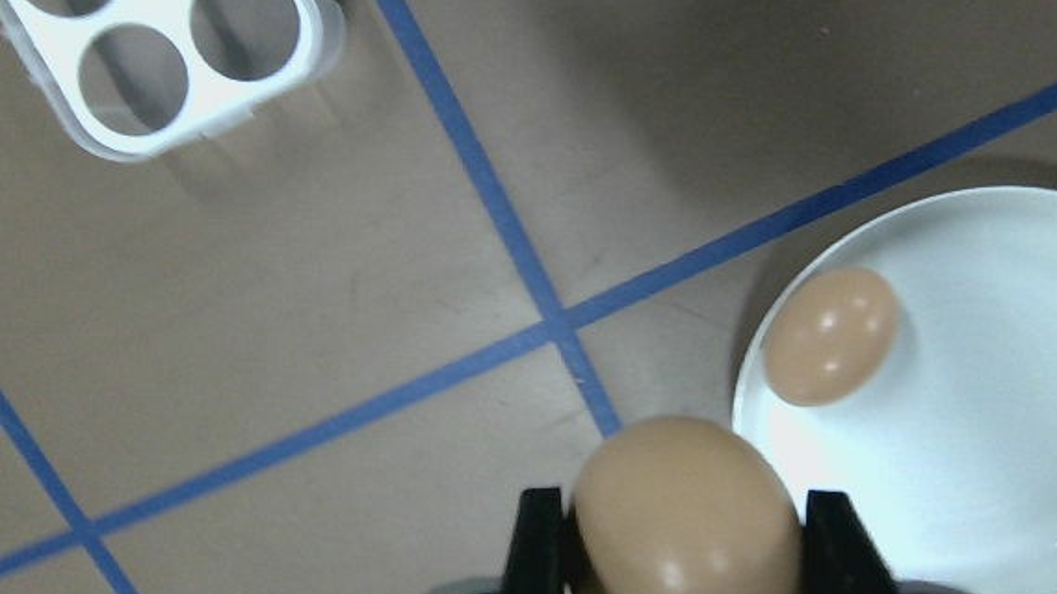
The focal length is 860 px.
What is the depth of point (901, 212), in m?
0.319
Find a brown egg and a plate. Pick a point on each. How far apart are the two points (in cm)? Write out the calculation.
Brown egg: at (688, 587), depth ~ 12.8 cm
Plate: at (1005, 457), depth ~ 35.4 cm
Gap across the image ~ 15.7 cm
Depth gap = 35.4 - 12.8 = 22.6 cm
Total distance = sqrt(gap across the image**2 + depth gap**2) = sqrt(15.7**2 + 22.6**2) = 27.5 cm
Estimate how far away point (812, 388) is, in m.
0.318
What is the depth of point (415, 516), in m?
0.379
